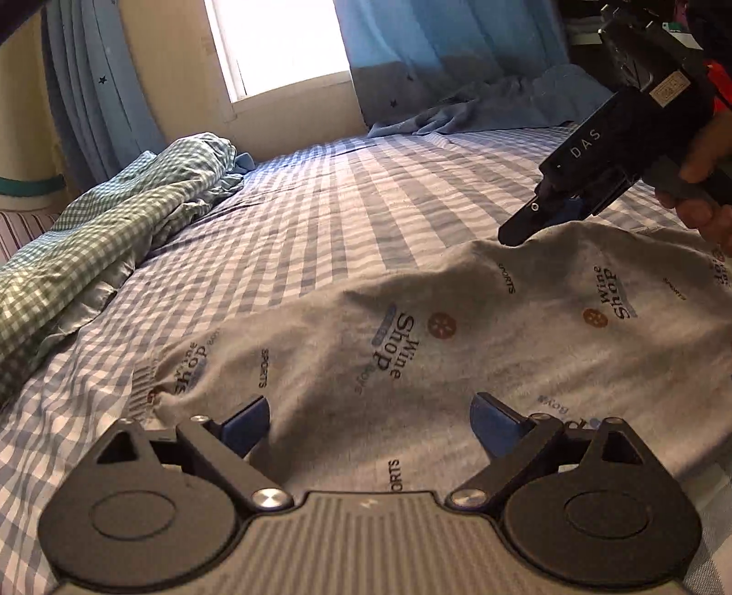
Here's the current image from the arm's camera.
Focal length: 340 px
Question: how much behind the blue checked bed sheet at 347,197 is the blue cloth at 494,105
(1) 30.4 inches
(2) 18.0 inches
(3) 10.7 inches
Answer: (2)

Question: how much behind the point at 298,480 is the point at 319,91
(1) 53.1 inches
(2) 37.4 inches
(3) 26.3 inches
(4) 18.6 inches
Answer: (2)

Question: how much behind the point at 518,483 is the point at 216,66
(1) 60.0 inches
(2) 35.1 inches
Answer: (2)

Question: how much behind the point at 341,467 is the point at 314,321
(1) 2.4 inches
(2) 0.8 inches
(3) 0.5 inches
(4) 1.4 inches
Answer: (1)

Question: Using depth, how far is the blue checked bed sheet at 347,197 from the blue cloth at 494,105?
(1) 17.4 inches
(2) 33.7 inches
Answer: (2)

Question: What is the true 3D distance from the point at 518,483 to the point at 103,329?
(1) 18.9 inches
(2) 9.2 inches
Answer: (1)

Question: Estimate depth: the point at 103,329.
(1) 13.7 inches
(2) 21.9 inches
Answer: (1)

